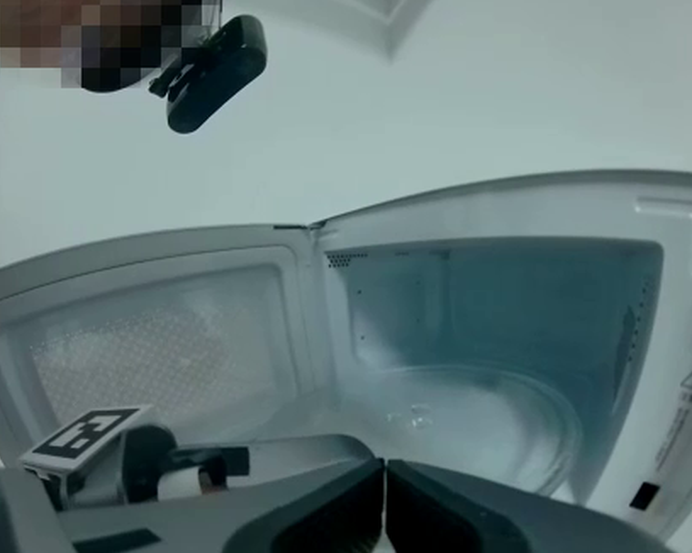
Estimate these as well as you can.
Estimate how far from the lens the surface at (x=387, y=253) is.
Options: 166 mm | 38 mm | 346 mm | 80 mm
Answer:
346 mm
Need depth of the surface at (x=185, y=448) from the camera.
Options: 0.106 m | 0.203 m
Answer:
0.106 m
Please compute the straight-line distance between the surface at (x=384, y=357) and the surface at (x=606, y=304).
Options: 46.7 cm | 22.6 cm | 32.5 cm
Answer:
32.5 cm
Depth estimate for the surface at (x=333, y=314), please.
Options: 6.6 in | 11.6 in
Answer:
11.6 in
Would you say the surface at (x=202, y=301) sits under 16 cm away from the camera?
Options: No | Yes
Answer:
No
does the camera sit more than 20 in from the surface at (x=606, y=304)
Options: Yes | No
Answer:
No
